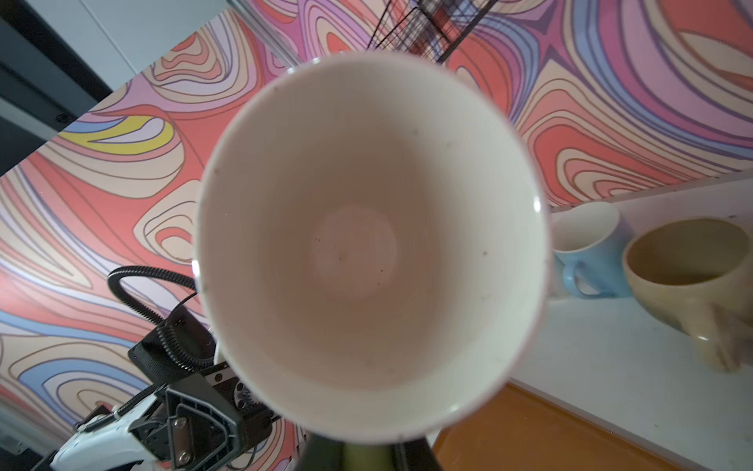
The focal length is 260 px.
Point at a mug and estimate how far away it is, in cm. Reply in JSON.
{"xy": [586, 257], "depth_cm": 32.2}
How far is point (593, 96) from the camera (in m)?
0.415
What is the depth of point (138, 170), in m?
0.666
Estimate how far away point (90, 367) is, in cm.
61.1
